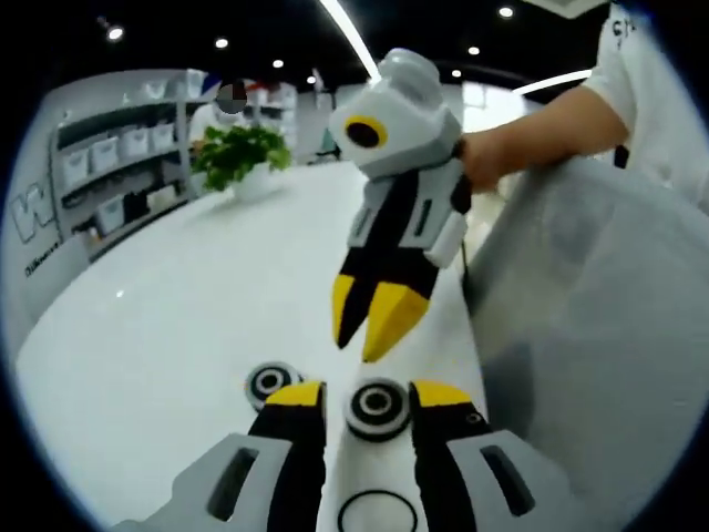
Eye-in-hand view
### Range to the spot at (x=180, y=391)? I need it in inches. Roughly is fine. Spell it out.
six inches

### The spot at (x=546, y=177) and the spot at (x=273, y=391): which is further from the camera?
the spot at (x=546, y=177)

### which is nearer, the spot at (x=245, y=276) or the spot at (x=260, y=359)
the spot at (x=260, y=359)

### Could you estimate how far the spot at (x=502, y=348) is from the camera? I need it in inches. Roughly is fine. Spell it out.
seven inches

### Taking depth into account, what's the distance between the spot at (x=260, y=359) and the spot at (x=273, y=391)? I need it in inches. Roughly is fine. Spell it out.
two inches

